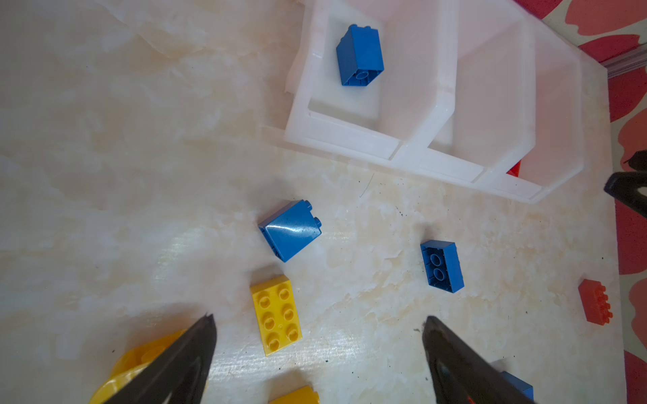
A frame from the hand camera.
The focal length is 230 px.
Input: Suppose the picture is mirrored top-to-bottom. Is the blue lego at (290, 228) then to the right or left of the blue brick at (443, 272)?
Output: Left
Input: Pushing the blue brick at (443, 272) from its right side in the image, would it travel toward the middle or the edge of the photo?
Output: The middle
